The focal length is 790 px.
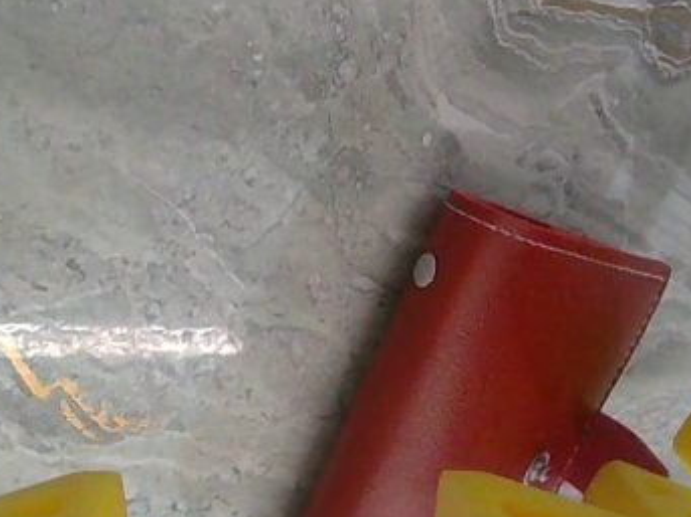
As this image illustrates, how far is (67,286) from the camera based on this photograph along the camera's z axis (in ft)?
0.394

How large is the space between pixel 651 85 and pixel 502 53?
5.0 centimetres

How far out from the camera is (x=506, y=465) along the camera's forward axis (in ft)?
0.555

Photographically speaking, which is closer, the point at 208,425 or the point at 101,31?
the point at 101,31

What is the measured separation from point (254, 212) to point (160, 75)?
0.030 m

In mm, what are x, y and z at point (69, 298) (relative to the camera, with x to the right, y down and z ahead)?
(-43, 6, 121)

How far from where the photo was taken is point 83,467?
13.6cm

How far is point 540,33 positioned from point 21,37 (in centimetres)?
10.0

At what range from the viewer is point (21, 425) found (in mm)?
125

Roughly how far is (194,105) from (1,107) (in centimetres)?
2.9

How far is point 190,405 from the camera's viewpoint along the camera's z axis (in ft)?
0.474

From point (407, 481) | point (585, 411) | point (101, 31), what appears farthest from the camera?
point (585, 411)

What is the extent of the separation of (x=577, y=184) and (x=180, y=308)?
0.097 metres

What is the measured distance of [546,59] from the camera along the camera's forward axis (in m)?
0.160

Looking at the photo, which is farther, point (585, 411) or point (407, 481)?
point (585, 411)

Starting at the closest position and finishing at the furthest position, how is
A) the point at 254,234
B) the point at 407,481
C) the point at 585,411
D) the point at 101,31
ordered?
the point at 101,31, the point at 254,234, the point at 407,481, the point at 585,411

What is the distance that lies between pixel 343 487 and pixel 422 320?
0.038 metres

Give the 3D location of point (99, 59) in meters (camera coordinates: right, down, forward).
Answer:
(-0.035, -0.028, 0.108)

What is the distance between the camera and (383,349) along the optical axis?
157 millimetres

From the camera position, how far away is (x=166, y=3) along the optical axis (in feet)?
0.363

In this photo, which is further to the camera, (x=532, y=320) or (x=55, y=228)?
(x=532, y=320)

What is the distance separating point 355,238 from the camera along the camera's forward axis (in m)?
0.151

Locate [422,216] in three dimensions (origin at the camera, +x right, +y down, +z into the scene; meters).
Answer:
(0.015, -0.008, 0.159)
